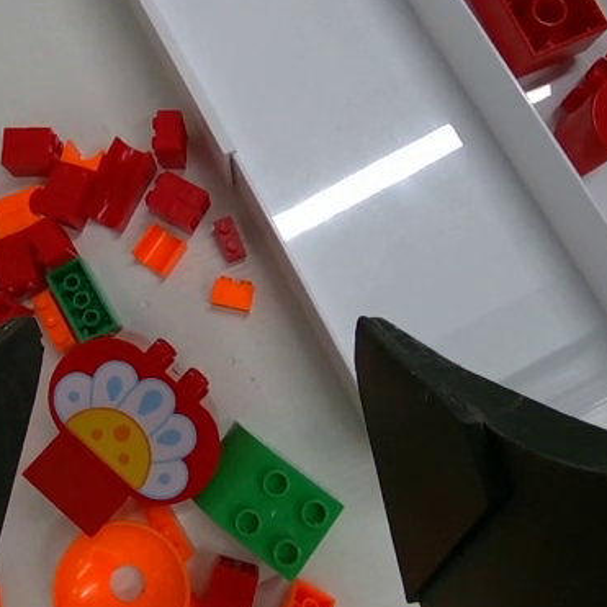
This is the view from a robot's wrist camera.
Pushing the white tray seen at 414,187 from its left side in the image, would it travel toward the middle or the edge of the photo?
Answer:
the edge
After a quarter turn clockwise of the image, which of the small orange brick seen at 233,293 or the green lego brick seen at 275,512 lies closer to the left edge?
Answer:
the green lego brick
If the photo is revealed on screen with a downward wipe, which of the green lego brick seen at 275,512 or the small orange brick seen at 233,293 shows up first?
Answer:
the small orange brick
